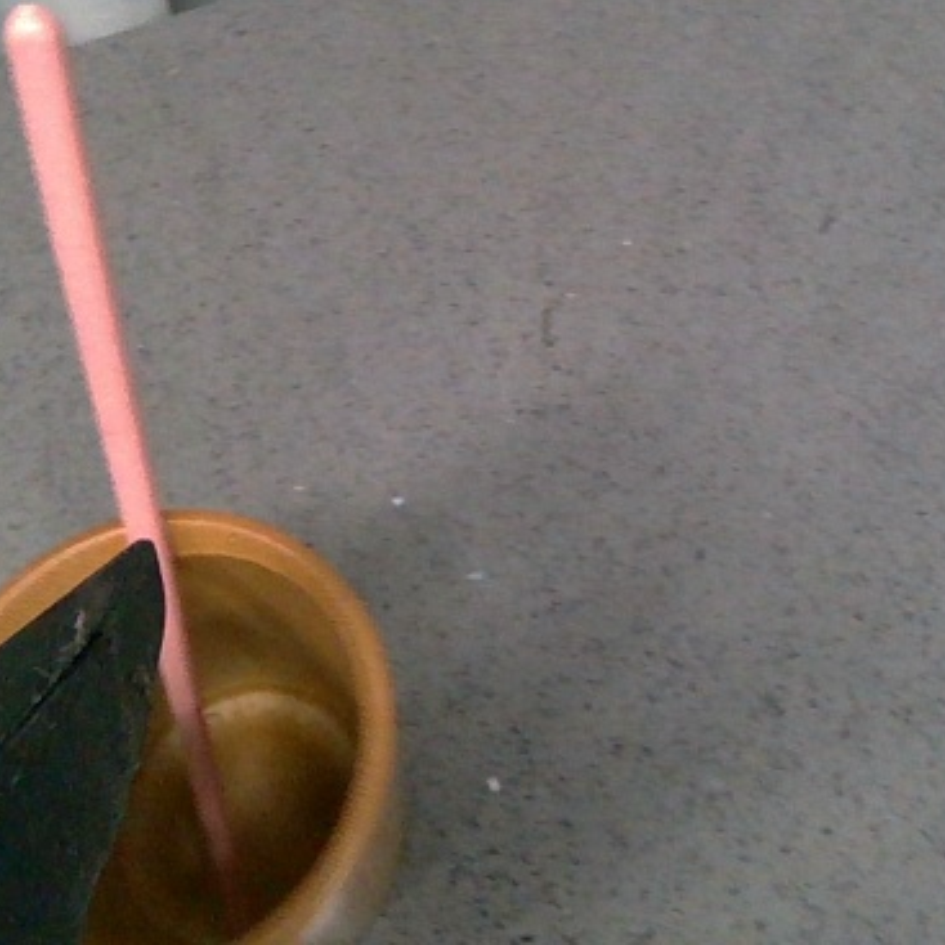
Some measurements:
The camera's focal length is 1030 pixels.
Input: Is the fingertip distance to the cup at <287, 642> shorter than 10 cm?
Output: no
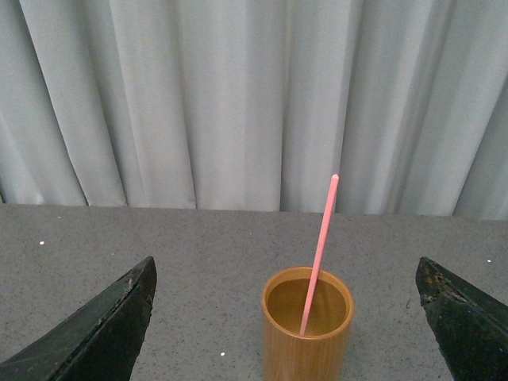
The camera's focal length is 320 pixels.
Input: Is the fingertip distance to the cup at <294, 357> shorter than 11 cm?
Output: no
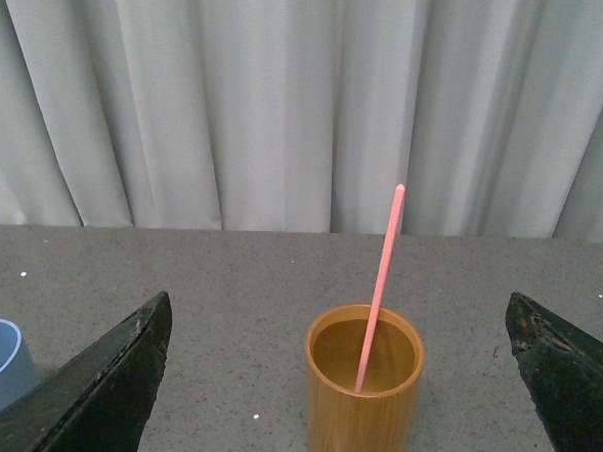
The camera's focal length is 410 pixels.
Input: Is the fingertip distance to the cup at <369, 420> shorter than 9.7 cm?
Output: no
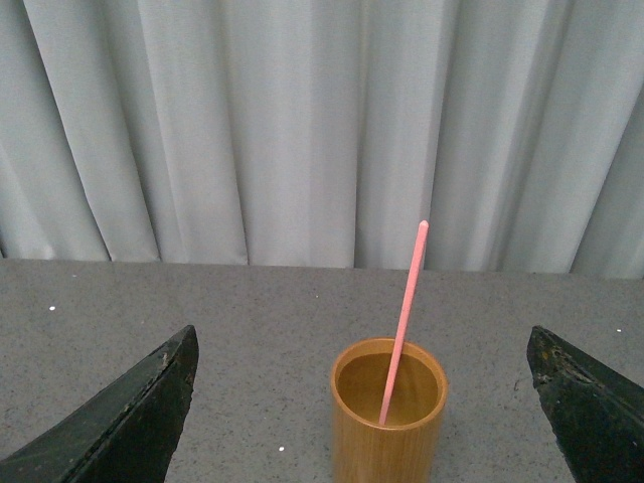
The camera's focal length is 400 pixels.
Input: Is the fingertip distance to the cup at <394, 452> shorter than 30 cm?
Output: yes
